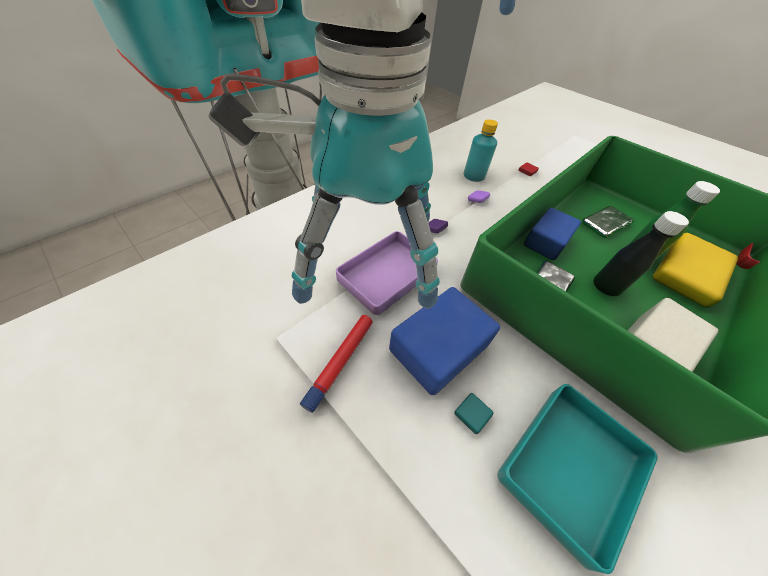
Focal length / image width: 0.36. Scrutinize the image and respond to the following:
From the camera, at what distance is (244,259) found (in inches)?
18.60

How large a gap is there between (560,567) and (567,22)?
8.018 ft

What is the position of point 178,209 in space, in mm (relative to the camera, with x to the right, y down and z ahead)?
(-1119, -428, 1648)

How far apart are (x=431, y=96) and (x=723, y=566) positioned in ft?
10.592

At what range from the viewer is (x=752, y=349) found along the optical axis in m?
0.345

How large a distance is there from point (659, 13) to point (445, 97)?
1.592 meters

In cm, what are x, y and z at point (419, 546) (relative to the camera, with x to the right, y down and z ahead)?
(3.2, 23.3, 27.3)

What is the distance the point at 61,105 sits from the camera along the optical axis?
125.2cm

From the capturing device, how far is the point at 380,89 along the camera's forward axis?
151 mm

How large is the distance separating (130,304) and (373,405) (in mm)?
358

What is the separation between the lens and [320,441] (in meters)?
0.321

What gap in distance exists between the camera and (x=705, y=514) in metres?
0.294

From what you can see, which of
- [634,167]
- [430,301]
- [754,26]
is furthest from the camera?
[754,26]

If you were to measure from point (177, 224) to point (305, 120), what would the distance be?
5.716 ft

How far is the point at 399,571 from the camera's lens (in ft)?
0.861

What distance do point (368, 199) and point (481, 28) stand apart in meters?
2.605

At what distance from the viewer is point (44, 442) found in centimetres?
30.8

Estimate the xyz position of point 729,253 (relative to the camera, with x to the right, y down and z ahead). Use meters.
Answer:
(0.543, -0.054, 0.476)

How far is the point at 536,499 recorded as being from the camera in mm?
291

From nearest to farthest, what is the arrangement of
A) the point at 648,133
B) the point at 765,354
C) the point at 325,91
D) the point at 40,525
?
1. the point at 325,91
2. the point at 40,525
3. the point at 765,354
4. the point at 648,133

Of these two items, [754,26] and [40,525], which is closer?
[40,525]

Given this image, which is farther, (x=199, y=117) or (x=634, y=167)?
(x=199, y=117)
